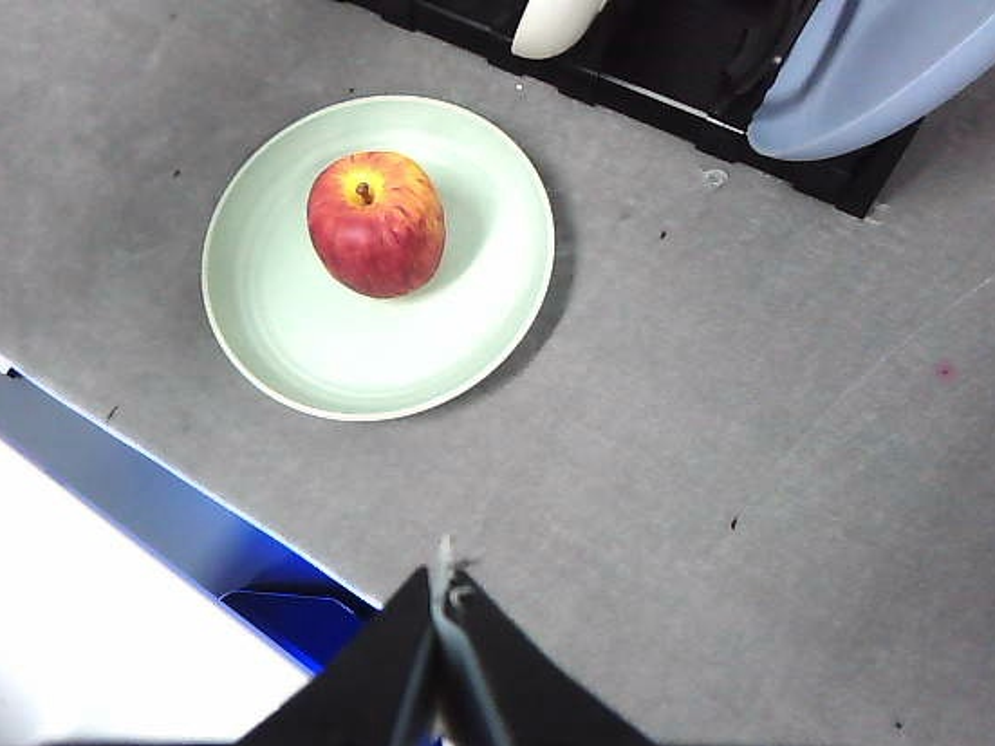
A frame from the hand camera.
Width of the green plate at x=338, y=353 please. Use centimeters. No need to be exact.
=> Just about 20 cm.
